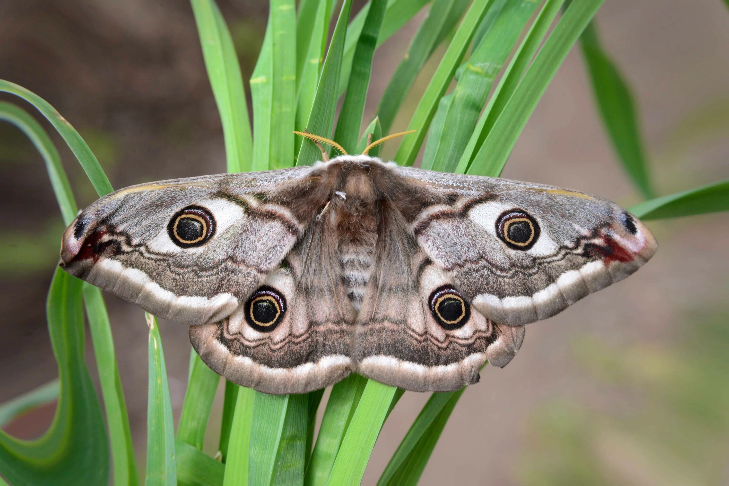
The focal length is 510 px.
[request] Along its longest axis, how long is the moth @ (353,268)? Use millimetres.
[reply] 66 mm
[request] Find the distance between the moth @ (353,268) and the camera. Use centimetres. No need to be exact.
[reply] 6 cm
